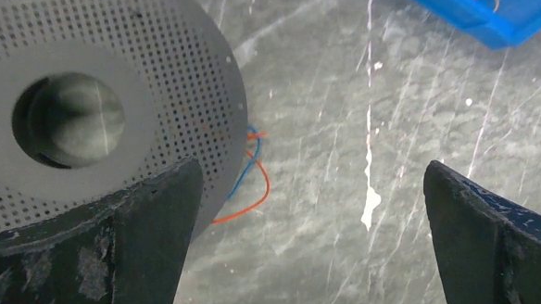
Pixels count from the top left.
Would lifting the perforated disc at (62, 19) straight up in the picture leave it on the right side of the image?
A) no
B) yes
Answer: A
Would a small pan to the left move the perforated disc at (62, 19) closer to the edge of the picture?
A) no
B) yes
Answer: A
